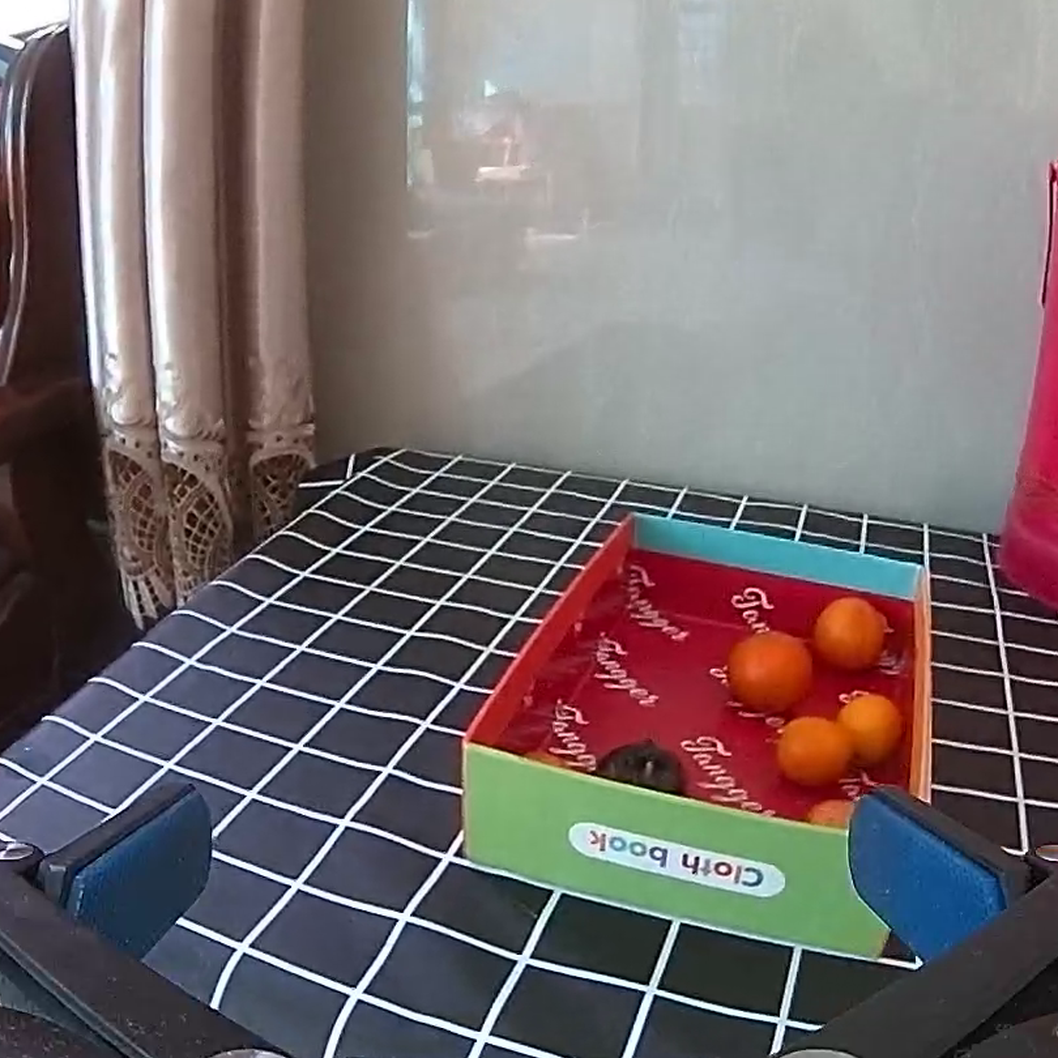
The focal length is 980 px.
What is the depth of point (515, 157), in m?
0.72
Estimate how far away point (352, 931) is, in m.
0.33
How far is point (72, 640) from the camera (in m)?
0.83
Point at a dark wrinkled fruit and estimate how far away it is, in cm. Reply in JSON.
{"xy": [647, 754], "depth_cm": 39.0}
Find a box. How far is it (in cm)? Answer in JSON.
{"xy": [625, 660], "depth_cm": 50.0}
